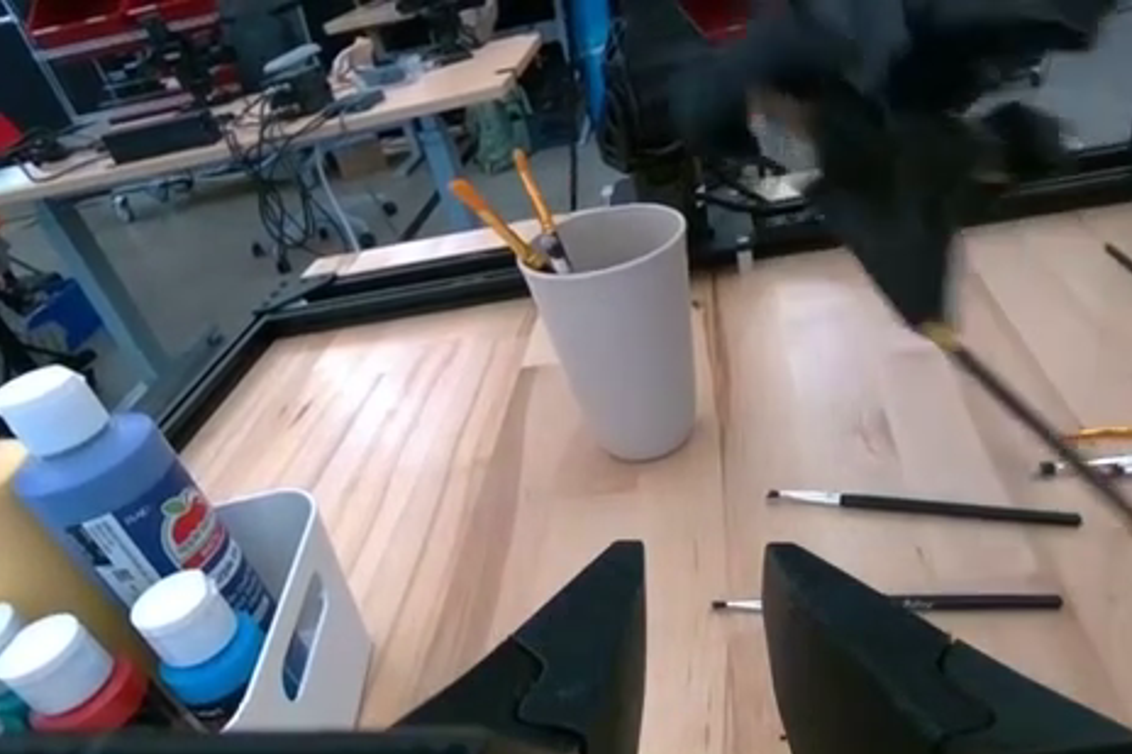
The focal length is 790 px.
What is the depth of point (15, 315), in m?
2.63
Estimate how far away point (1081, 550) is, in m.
0.33
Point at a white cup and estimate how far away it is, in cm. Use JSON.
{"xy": [616, 306], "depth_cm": 36.4}
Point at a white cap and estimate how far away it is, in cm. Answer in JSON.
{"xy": [47, 403], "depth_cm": 26.3}
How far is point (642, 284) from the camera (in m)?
0.36
